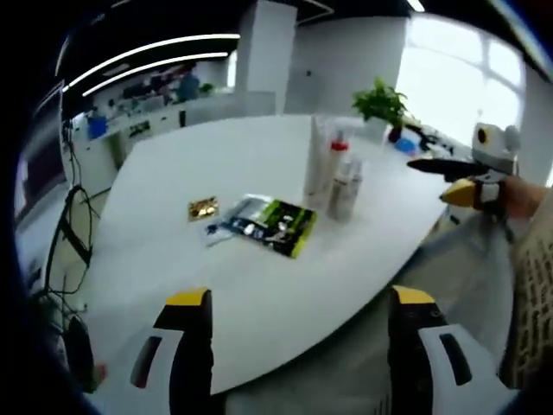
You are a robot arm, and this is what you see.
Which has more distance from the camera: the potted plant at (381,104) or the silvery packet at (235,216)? the potted plant
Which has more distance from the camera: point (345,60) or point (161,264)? point (345,60)
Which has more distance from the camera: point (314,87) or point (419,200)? point (314,87)
